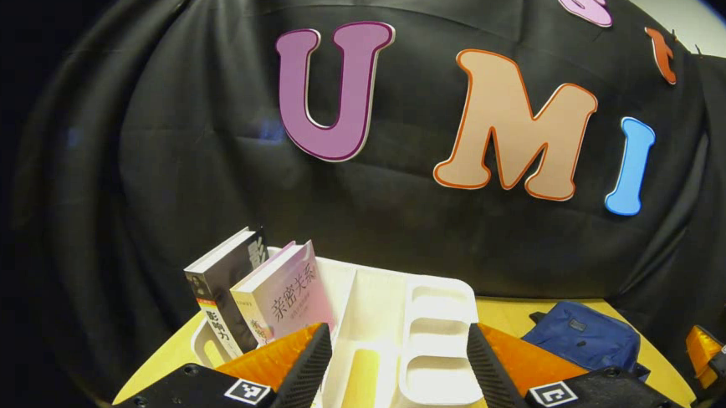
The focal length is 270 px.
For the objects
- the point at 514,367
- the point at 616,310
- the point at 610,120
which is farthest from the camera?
the point at 616,310

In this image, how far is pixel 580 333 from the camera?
0.345m

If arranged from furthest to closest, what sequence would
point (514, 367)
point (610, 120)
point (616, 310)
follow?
point (616, 310)
point (610, 120)
point (514, 367)

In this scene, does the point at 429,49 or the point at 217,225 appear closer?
the point at 429,49

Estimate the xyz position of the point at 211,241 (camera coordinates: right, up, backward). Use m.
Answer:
(-0.391, -0.100, -0.600)

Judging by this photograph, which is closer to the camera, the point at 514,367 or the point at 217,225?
the point at 514,367

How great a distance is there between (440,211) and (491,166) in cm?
14.4

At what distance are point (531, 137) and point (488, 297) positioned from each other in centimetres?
46.0

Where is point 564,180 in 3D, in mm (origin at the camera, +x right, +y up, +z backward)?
(417, 63, -442)

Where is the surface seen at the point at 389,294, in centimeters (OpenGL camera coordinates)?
(3.8, -16.2, -39.9)

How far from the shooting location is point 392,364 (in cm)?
38.5

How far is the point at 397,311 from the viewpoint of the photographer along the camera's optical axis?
15.80 inches

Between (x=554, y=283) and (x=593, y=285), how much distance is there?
15.8cm

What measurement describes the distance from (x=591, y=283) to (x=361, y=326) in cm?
65.7

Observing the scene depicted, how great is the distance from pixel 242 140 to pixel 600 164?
31.40 inches

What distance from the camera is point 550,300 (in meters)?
0.573

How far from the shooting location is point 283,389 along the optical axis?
74 mm

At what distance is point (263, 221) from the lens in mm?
611

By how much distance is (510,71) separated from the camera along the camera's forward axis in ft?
1.209

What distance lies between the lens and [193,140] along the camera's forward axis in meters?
0.510

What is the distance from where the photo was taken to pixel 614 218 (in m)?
0.448

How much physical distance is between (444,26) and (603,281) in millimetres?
853

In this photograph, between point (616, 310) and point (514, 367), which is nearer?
point (514, 367)
